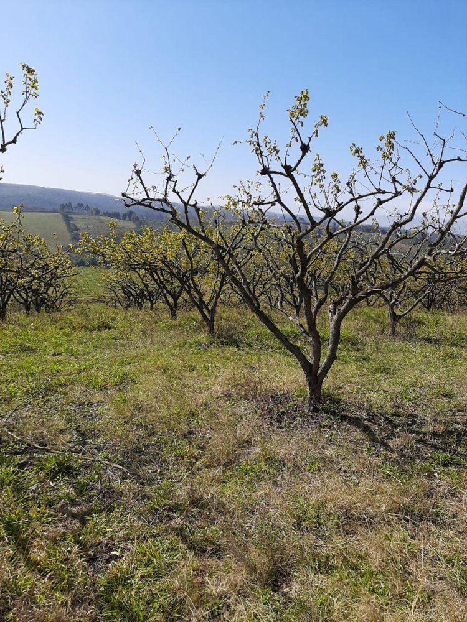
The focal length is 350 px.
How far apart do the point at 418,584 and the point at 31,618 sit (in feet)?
9.52

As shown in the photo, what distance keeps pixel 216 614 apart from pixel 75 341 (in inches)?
333

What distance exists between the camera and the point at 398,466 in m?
4.21

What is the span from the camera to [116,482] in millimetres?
3969

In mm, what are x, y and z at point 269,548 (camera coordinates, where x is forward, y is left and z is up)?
(3004, -317, -2071)

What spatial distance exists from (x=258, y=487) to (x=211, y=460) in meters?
0.73

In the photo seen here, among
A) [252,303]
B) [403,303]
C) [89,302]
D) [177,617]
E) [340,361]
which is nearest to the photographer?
[177,617]

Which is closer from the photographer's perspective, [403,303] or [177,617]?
[177,617]

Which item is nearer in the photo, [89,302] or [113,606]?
[113,606]

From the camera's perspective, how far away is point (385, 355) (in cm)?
877

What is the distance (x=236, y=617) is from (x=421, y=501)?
7.23 ft

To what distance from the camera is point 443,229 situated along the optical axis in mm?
5168

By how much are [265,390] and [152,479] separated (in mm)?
2700

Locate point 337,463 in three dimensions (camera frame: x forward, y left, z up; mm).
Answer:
(4281, -1285, -1895)

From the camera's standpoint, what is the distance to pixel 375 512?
11.2 ft

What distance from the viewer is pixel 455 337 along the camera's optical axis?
10539mm

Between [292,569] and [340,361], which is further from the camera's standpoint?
[340,361]

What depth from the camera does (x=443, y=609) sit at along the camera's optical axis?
2473mm

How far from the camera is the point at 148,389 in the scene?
643cm

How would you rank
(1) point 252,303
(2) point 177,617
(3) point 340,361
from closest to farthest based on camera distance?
1. (2) point 177,617
2. (1) point 252,303
3. (3) point 340,361

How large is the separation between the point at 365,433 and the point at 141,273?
699 inches

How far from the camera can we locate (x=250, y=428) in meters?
5.02

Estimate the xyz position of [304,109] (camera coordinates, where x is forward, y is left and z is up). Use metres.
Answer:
(4.06, -0.83, 2.38)
